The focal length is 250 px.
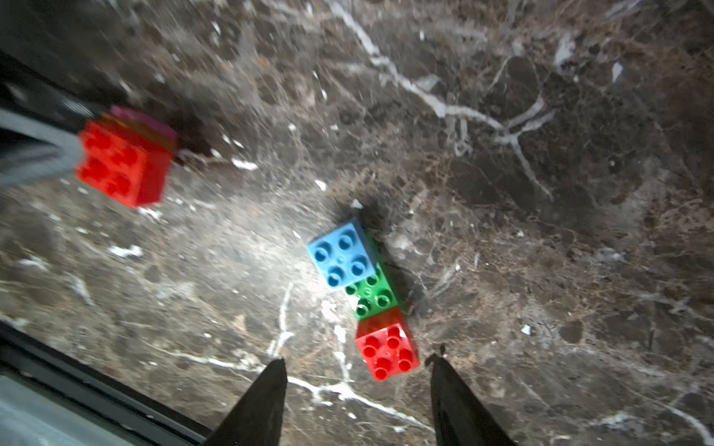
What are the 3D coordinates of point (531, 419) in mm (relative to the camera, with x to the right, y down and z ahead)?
(142, 141, 198)

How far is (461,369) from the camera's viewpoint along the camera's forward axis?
0.20 meters

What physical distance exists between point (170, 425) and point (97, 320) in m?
0.12

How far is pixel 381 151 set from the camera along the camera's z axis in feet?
0.55

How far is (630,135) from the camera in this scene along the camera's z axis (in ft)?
0.48

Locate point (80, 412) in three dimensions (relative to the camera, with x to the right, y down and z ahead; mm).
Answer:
(-292, 183, 266)

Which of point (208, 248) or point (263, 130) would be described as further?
point (208, 248)

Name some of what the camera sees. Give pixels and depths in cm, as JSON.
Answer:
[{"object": "long green studded plastic brick", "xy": [372, 295], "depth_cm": 17.1}, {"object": "light blue square brick", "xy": [342, 254], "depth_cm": 14.6}, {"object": "red square brick", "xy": [388, 353], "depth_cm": 15.7}]

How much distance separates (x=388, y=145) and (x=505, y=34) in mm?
86

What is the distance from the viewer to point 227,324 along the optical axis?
0.22 meters

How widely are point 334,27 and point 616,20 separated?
6.17 inches

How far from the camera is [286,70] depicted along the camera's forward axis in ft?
0.54

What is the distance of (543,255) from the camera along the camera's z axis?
0.555ft

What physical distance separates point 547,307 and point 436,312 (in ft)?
0.25

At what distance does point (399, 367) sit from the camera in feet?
0.50

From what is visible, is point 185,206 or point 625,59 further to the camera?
point 185,206

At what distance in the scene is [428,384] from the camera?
204 mm

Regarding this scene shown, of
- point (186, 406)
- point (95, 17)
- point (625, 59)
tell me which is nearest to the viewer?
point (625, 59)
